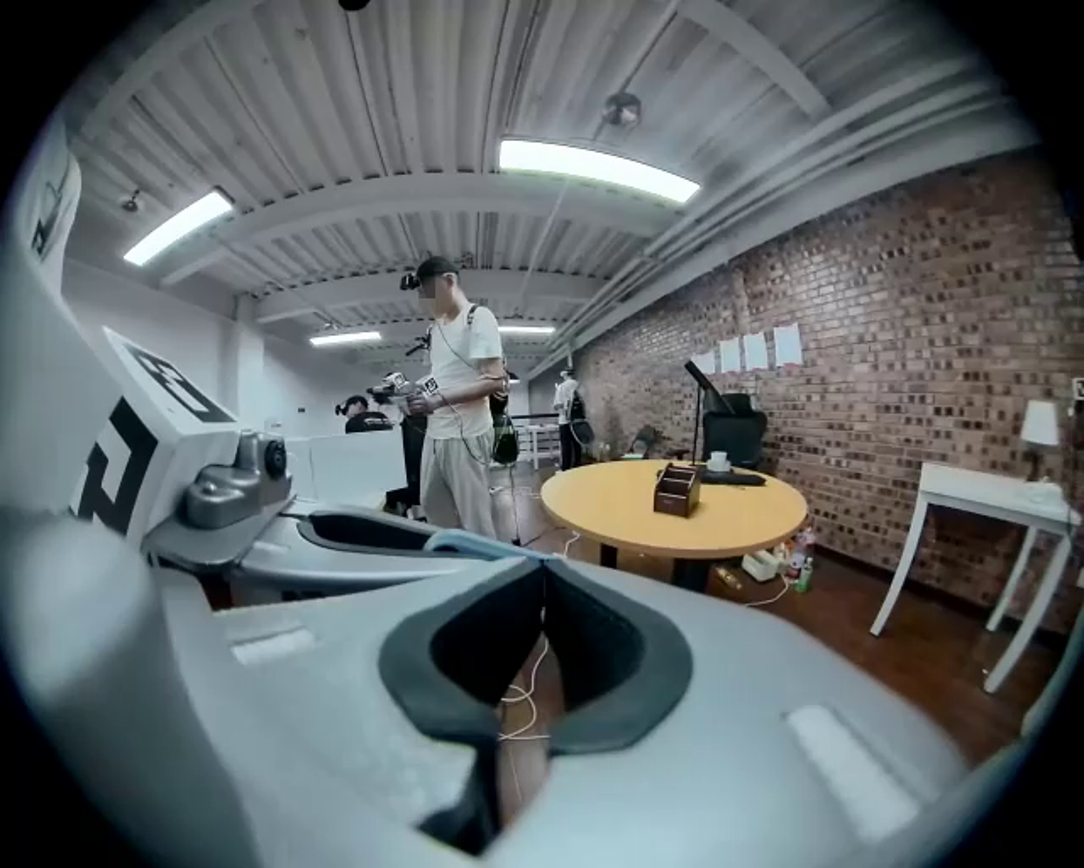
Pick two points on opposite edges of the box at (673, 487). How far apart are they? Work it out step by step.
Real size ≈ 12.9 cm
Edge pixels: (655, 484), (699, 492)
Size in pixels = √((699 − 655)² + (492 − 484)²) = 45 px
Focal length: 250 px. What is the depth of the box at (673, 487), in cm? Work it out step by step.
Depth = focal length × real size ÷ size in pixels = 250 × 12.9 ÷ 45 = 71.7 cm
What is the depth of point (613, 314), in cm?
380.5
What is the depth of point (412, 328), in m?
4.358
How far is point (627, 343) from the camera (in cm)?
358.4
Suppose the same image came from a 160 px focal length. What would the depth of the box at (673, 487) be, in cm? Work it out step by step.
Depth = focal length × real size ÷ size in pixels = 160 × 12.9 ÷ 45 = 45.9 cm
